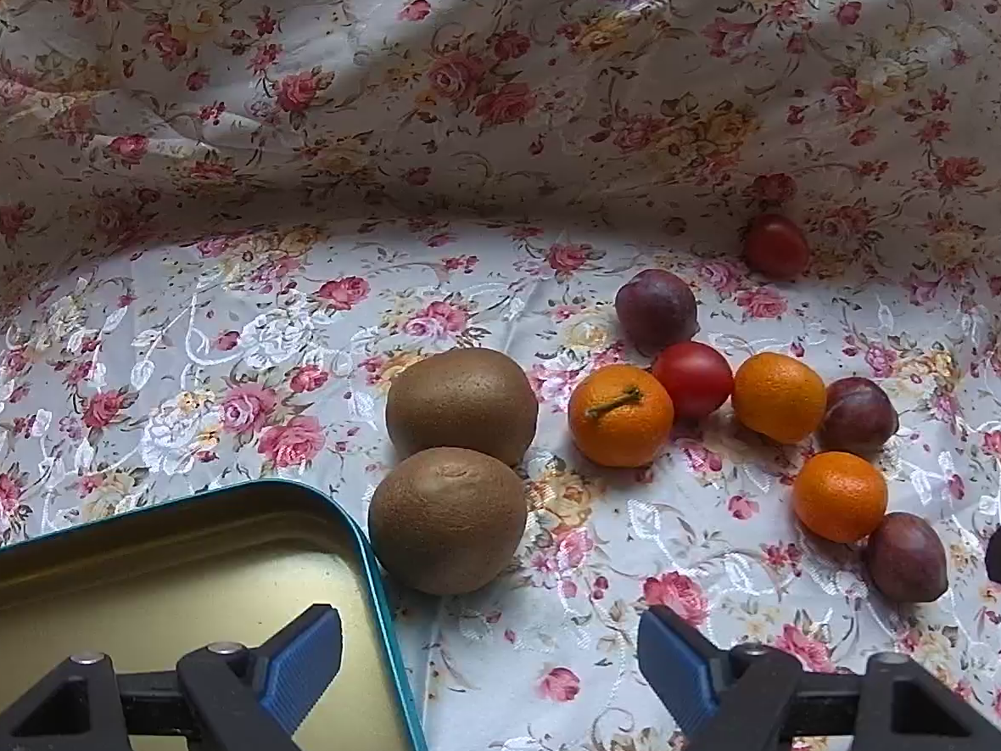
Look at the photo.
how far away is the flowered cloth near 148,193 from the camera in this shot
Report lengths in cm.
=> 33
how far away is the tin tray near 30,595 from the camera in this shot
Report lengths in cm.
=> 22
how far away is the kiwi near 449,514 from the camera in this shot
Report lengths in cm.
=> 20
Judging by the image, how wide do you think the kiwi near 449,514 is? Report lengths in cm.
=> 5
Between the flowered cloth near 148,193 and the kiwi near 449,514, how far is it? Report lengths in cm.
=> 30
